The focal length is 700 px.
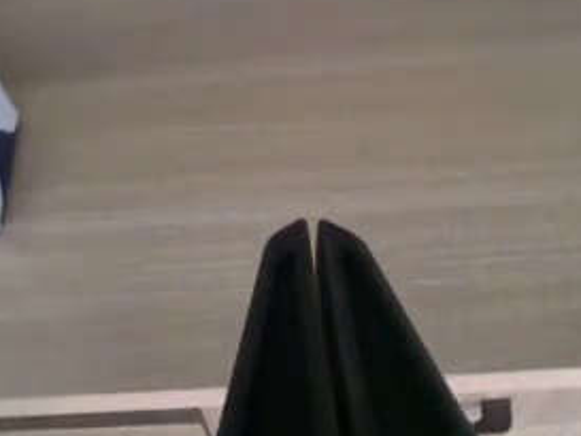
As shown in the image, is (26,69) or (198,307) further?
(26,69)

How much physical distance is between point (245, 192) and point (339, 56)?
0.493ft

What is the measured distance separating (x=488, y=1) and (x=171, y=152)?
11.48 inches

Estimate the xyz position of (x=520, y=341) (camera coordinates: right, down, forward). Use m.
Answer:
(0.137, 0.074, 0.416)

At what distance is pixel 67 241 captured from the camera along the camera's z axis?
0.464 metres

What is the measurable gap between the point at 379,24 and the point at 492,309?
26.7cm

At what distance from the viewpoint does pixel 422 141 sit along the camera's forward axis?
0.507 m

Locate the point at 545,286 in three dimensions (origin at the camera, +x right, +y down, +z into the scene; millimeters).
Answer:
(159, 43, 437)

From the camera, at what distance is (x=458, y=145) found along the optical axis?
0.503 metres

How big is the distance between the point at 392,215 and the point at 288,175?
0.079 m

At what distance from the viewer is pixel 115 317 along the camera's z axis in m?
0.429

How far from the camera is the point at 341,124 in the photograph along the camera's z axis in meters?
0.519

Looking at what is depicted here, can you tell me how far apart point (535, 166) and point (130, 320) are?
0.293m

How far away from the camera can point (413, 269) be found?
446 mm

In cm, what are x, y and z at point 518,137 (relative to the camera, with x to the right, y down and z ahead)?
(16.1, -5.7, 50.6)

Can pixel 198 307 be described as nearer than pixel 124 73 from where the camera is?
Yes

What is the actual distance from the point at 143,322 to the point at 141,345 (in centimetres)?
1.6

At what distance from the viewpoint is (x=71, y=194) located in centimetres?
48.8

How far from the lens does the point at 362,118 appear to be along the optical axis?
52.2 cm

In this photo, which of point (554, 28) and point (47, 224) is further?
point (554, 28)

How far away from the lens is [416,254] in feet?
1.484
